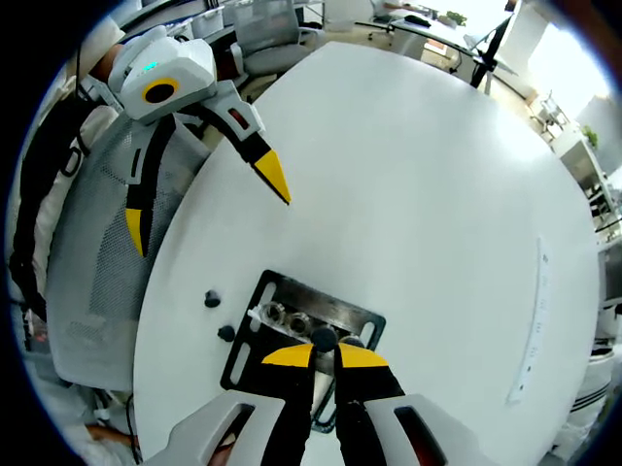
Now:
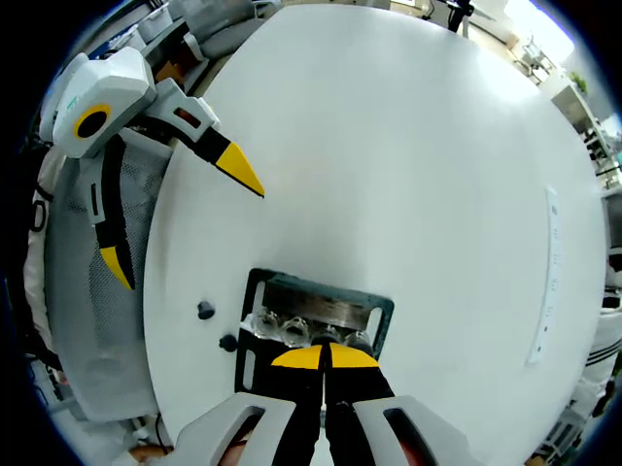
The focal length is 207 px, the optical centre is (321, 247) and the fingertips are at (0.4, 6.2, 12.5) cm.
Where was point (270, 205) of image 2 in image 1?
[292, 214]
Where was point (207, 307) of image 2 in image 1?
[214, 296]
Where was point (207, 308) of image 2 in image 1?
[214, 297]
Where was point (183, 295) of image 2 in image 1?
[190, 283]
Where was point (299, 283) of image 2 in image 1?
[307, 287]
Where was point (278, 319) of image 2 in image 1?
[284, 312]
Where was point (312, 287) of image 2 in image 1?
[318, 292]
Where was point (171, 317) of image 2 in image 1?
[174, 302]
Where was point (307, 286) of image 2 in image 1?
[314, 290]
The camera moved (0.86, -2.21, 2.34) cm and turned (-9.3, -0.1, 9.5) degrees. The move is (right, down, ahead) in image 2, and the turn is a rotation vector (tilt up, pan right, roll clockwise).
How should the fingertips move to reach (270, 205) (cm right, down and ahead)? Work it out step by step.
In image 1: (292, 214)
Lens distortion: too large to triangulate
Estimated depth ≈ 19.3 cm
Right of the camera ≈ -4.9 cm
Down from the camera ≈ -4.1 cm
From the fingertips = (right, down, depth) - fingertips = (-4.9, -4.1, 19.3) - (0.4, 6.2, 12.5) = (-5.3, -10.3, 6.8) cm
Between the fingers? no
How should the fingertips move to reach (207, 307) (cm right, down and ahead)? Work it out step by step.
In image 1: (214, 296)
Lens distortion: large, but it mostly cancels out here
Without the rotation = (214, 296) rotated by (9.3, 0.1, -9.5) degrees = (224, 278)
Parallax in y = 278 - 307 = -29 px
Pixels from centre = 278 - 247 = 31 px
Depth = (focal length · move down - pixels from centre · move ahead) / parallax = (207 · (-2.21) - 31 · 2.34) / (-29) = (-457.47 - 72.54) / (-29) = -530.01 / (-29) = 18.3 cm
Right of the camera ≈ -11.7 cm
Down from the camera ≈ 6.1 cm
From the fingertips = (right, down, depth) - fingertips = (-11.7, 6.1, 18.3) - (0.4, 6.2, 12.5) = (-12.1, -0.1, 5.8) cm
Between the fingers? no
